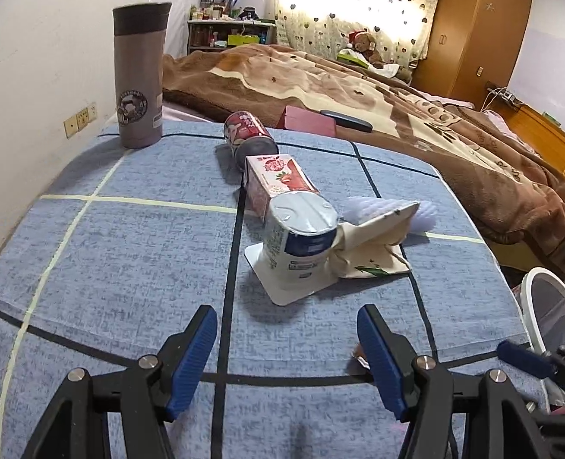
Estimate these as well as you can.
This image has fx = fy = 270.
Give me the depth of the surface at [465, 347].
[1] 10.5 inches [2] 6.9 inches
2

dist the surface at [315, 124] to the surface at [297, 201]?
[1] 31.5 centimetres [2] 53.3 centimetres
1

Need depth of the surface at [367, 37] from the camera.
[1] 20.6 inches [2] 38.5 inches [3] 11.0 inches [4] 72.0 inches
4

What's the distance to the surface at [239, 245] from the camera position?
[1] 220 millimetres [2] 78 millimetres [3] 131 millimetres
1

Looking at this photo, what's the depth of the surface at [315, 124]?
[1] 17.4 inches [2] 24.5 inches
1

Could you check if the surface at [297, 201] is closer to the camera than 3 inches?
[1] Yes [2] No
2

